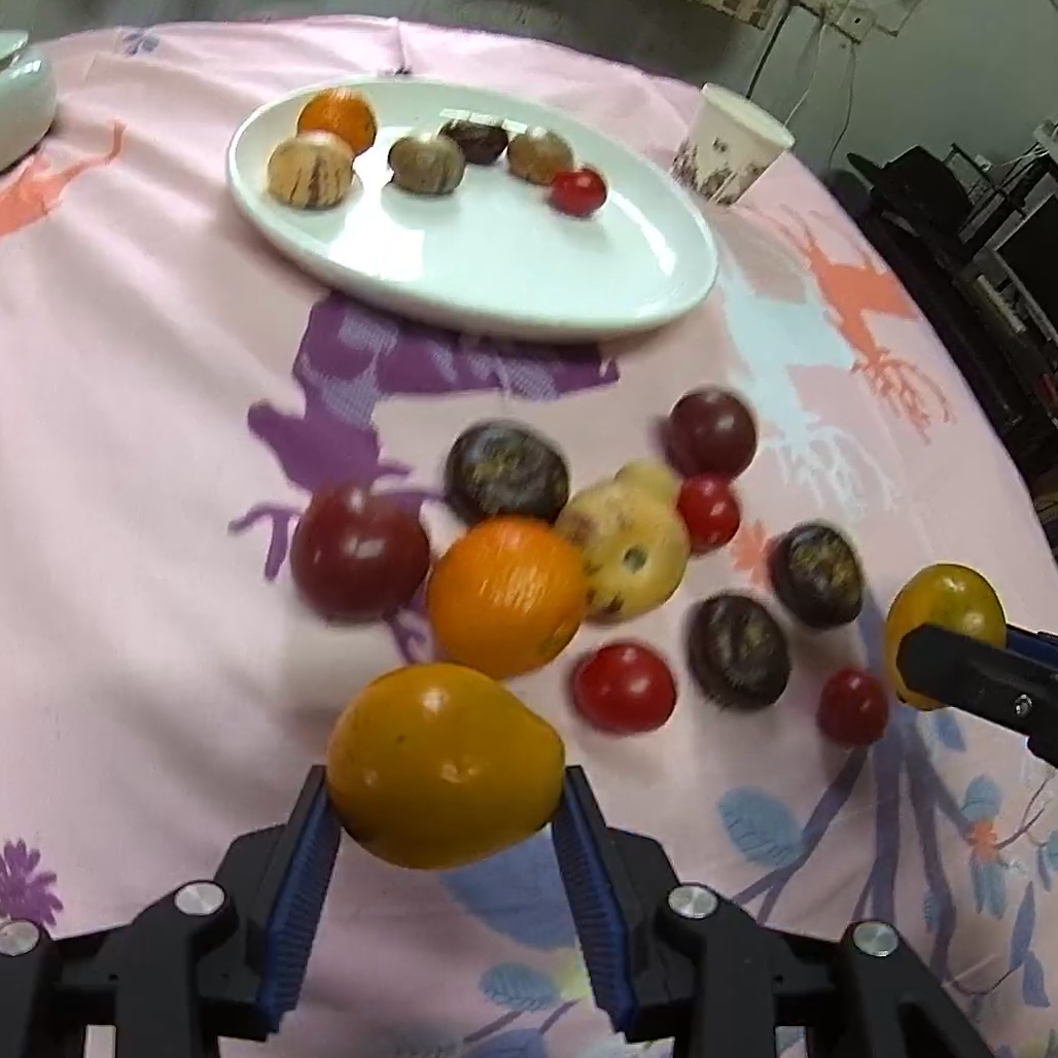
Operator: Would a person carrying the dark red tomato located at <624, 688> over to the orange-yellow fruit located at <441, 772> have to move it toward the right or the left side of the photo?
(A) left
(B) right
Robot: A
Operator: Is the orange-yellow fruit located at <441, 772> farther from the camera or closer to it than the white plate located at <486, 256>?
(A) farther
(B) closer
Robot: B
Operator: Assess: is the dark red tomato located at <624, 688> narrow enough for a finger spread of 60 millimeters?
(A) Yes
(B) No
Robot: A
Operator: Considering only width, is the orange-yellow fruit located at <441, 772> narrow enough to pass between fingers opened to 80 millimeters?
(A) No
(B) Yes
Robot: B
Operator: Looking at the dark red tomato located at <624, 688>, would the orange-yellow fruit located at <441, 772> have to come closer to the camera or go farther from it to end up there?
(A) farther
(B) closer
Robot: A
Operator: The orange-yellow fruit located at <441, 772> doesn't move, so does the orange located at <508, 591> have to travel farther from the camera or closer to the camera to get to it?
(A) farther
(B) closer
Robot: B
